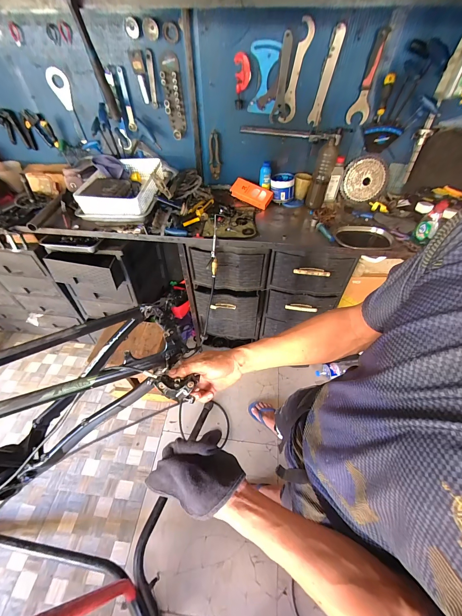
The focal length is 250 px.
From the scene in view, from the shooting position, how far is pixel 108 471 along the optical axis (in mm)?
1183

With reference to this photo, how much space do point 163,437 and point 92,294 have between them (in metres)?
0.80

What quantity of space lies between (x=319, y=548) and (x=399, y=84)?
1.19 m

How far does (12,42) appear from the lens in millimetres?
883

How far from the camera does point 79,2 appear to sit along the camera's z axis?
667 millimetres

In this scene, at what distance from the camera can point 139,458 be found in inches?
48.06

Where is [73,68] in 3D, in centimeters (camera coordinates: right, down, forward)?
(-58.1, -88.2, 93.7)

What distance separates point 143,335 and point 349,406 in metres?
1.01

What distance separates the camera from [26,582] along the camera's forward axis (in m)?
0.96

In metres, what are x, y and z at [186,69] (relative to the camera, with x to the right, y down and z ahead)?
(-0.158, -0.840, 0.897)

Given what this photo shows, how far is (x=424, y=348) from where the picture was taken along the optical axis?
0.23 metres

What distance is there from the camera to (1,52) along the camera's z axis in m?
0.91

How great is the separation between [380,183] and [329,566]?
3.978ft

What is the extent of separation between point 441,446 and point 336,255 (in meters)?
0.82

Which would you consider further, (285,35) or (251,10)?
(285,35)

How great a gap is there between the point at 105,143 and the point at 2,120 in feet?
1.41

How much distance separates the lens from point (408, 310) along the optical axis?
266mm

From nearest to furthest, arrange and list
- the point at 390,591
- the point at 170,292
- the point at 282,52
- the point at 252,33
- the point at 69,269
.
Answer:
1. the point at 390,591
2. the point at 252,33
3. the point at 282,52
4. the point at 69,269
5. the point at 170,292

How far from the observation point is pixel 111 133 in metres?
1.02

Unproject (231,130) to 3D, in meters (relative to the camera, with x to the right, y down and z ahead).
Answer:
(0.002, -0.699, 1.002)

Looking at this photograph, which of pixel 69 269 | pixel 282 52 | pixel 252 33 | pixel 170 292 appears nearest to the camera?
pixel 252 33

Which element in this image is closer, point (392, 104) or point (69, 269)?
point (392, 104)
